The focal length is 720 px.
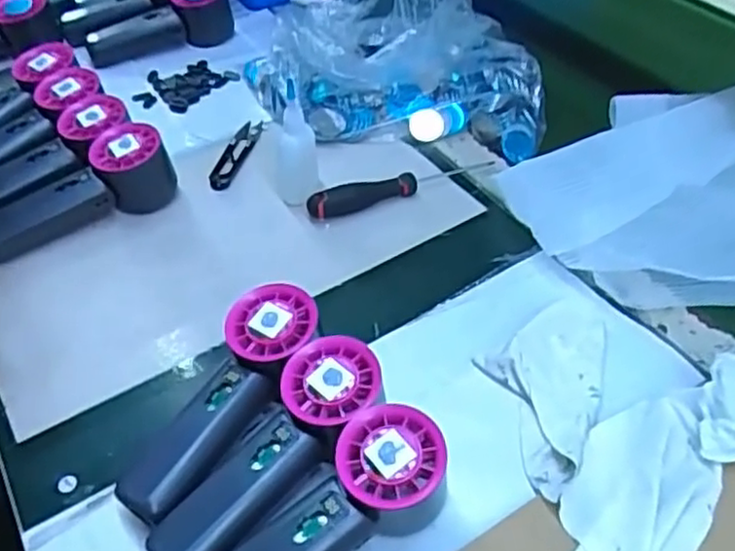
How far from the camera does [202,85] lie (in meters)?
0.722

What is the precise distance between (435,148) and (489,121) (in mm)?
53

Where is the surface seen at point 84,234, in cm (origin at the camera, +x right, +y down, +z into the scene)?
(-22.7, -3.3, 57.1)

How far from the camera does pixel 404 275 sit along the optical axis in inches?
21.17

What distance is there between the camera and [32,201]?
55.7 cm

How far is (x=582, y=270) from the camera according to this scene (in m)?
0.507

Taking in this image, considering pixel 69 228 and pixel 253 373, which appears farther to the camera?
pixel 69 228

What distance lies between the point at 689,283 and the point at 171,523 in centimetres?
38.2

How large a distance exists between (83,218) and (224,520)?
0.995ft

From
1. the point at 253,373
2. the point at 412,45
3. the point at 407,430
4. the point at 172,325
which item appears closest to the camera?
the point at 407,430

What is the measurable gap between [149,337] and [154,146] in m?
0.157

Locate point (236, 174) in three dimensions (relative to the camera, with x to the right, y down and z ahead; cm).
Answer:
(-11.3, -8.7, 61.6)

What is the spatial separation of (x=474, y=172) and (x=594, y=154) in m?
0.099

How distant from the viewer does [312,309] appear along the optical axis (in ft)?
1.456

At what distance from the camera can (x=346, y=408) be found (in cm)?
39.6

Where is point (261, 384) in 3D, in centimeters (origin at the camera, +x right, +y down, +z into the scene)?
(-6.3, 6.4, 42.2)

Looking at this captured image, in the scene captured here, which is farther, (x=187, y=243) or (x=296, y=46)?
(x=296, y=46)

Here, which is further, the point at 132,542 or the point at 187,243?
the point at 187,243

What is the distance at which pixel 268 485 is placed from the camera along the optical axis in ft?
1.246

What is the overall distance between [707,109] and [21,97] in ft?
1.976

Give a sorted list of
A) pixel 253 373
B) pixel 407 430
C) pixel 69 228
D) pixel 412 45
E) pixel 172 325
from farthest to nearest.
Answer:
pixel 412 45
pixel 69 228
pixel 172 325
pixel 253 373
pixel 407 430

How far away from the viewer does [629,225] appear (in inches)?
20.38

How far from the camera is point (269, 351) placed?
1.391 ft
